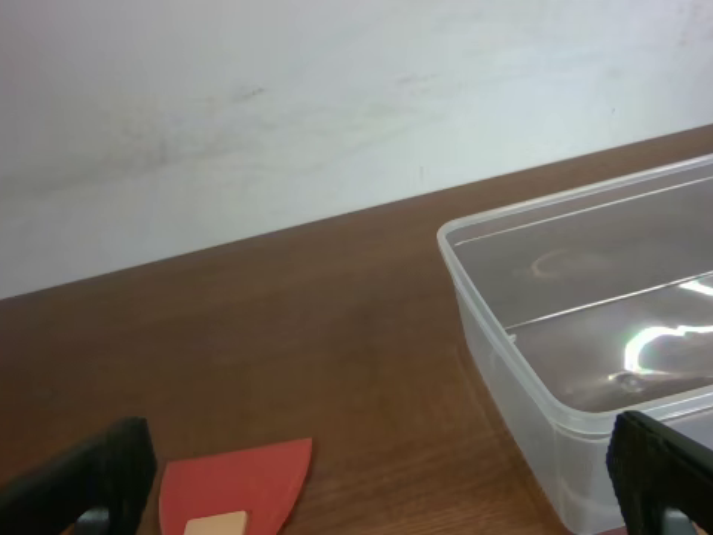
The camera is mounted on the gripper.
The left/right gap between the gripper fingers and the orange scraper near (250, 480) measures 8 cm left.
The approach-axis offset between the TCP and the orange scraper near (250, 480) is 13 cm.
